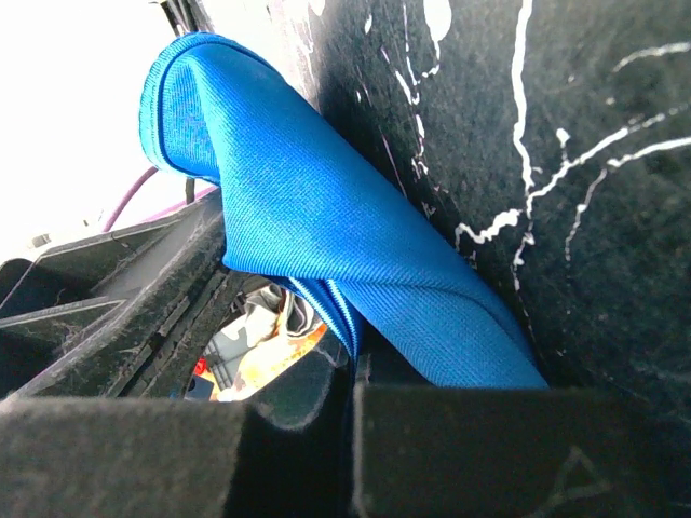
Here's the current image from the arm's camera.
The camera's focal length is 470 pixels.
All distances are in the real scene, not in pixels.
[request] Pixel (x=398, y=294) from pixel (x=262, y=150), distance? No need to be exact.
[reply] 38 millimetres
[request] I'd like to know how much farther pixel (x=347, y=130) is than pixel (x=364, y=49) from where the camera is. No need to be exact.
[reply] 36 millimetres
[request] Find the distance between pixel (x=262, y=150) and the camera. No need to be exact.
[reply] 90 millimetres
[request] Give me the depth of pixel (x=398, y=294). No need to be exact.
[reply] 77 millimetres
